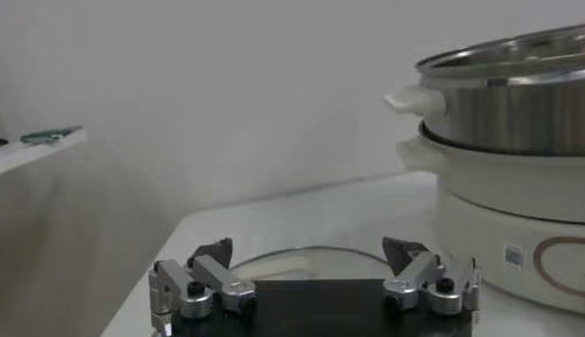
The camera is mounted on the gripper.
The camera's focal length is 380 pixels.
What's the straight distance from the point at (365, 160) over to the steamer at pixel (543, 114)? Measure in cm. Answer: About 44.5 cm.
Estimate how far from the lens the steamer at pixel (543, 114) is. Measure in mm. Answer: About 274 mm.
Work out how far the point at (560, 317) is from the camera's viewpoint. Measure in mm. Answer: About 324 mm.
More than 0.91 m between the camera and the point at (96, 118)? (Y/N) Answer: N.
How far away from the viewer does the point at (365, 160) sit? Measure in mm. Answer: About 716 mm.
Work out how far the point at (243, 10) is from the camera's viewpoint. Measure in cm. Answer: About 64.1 cm.
